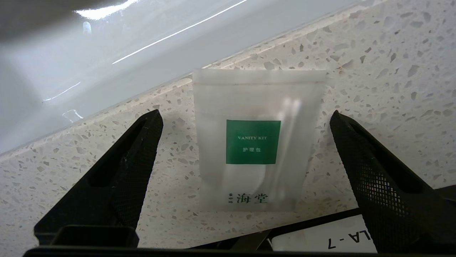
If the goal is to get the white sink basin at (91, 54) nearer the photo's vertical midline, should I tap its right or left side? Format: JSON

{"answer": "left"}

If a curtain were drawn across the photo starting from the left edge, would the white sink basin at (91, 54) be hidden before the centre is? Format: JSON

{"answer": "yes"}

